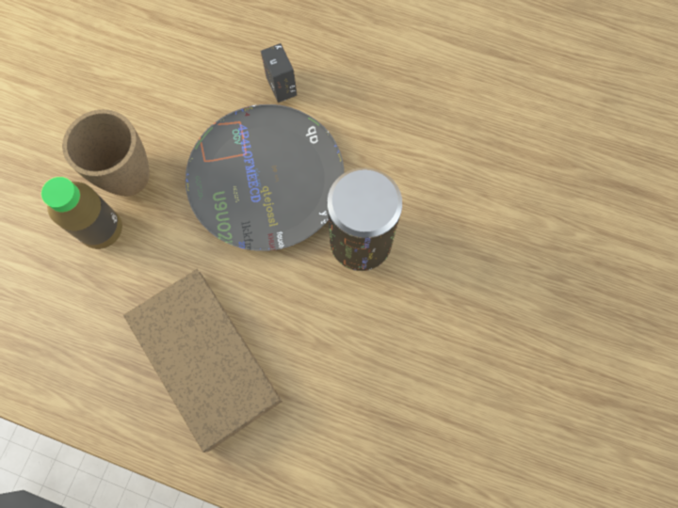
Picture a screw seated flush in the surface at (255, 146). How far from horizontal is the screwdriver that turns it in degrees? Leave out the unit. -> 90
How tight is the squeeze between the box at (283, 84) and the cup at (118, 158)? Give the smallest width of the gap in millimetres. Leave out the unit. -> 152
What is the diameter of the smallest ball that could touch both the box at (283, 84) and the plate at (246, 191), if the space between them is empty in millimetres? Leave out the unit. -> 10
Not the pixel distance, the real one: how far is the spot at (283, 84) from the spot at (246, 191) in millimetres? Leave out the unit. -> 125
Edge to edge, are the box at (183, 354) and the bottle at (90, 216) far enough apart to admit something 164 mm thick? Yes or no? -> No
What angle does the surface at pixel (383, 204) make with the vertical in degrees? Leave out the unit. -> 90
